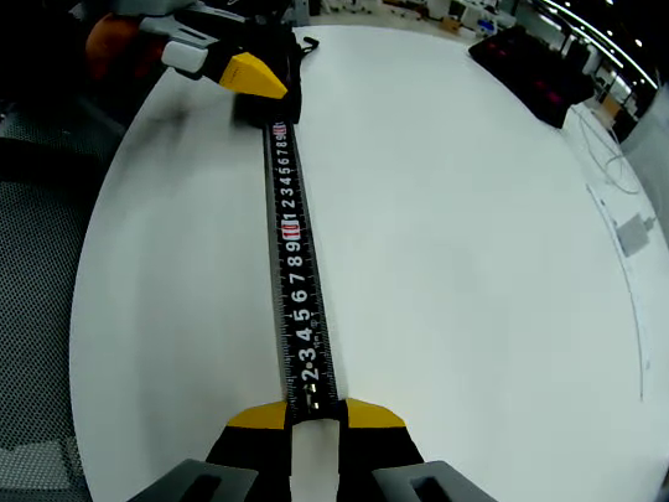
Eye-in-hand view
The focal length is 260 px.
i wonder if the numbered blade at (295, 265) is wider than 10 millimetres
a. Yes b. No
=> a
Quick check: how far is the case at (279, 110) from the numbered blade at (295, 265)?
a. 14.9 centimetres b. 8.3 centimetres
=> a
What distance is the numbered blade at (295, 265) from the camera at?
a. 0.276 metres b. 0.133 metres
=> b
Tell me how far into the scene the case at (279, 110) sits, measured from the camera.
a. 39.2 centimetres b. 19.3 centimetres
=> b
